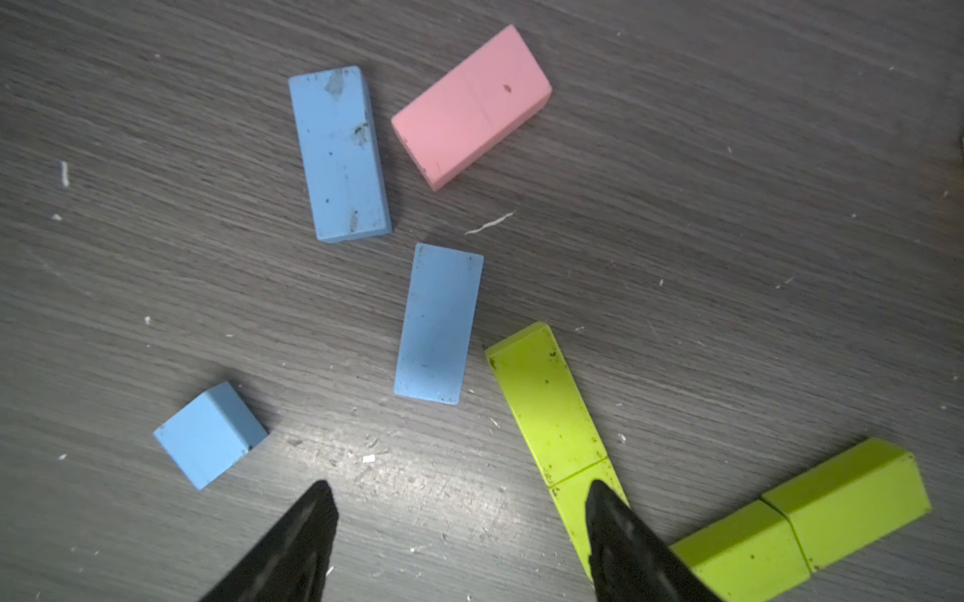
Q1. Up or down, going by the wrist camera, to point the end effector at the lime green block at column 855, row 498?
A1. Move the hand down.

Q2. Quick sanity check: is the pink block at column 497, row 89 closer than 220 millimetres to the end effector tips? Write 1 for yes and 0 for no.
A2. 1

Q3. What is the full left/right, up/down, forward/back move of the jaws toward the light blue block at column 329, row 95 (millimetres)?
A3. 55 millimetres left, 97 millimetres up and 87 millimetres forward, gripper frame.

Q4. State the distance between the gripper fingertips and the scuffed light blue brick at column 212, row 433. Use millimetres.
A4. 115 millimetres, roughly.

